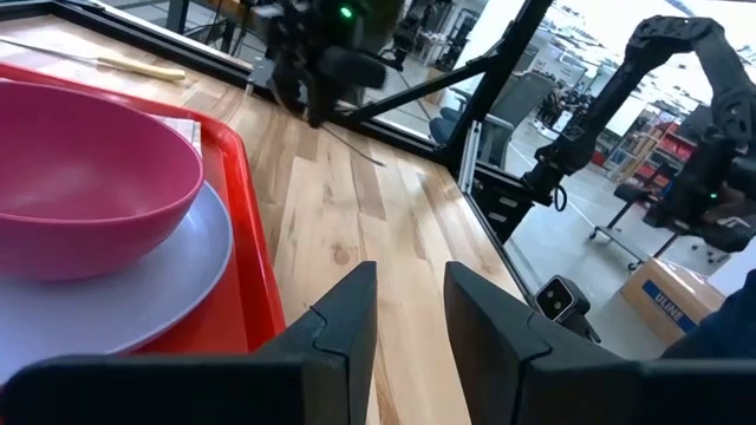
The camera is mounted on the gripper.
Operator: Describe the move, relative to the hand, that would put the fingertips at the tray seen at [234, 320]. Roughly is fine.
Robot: Estimate: 0.12 meters left, 0.11 meters down and 0.14 meters forward.
